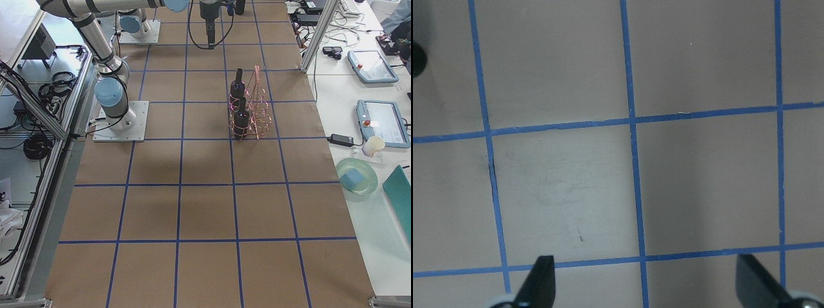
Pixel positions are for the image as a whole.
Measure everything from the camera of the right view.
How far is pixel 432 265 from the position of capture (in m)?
0.519

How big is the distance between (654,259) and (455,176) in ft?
1.203

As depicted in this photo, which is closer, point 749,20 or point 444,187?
point 749,20

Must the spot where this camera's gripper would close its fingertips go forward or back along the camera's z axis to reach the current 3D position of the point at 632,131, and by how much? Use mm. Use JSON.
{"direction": "forward", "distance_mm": 330}

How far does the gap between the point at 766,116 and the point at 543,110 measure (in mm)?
365

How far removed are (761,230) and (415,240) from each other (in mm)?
598

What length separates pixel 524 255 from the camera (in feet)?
1.689

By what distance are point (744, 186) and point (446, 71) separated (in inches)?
20.74

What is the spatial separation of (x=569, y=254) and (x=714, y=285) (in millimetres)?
258

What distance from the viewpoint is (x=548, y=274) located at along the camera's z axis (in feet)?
0.439

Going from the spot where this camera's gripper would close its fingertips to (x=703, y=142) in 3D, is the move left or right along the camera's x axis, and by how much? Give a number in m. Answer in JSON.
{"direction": "right", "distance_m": 0.123}

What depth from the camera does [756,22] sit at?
470mm

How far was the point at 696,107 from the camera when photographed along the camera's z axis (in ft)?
1.591

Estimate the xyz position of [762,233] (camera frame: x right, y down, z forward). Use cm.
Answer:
(24.0, 13.7, 50.6)

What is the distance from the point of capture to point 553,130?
0.491 metres

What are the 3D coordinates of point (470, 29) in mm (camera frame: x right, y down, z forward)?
(-242, -199, 475)

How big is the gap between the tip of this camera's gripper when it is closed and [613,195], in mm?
343

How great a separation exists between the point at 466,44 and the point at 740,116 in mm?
459

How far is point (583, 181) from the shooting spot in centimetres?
50.0

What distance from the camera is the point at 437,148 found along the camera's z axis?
49.6 centimetres

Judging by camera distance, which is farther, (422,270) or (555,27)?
(422,270)

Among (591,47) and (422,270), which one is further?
(422,270)

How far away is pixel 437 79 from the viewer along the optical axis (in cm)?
48.4

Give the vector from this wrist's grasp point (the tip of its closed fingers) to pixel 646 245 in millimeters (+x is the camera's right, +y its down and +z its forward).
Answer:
(31, 100, 350)

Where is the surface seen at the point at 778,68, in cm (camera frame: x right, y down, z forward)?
(25.3, -13.7, 47.7)
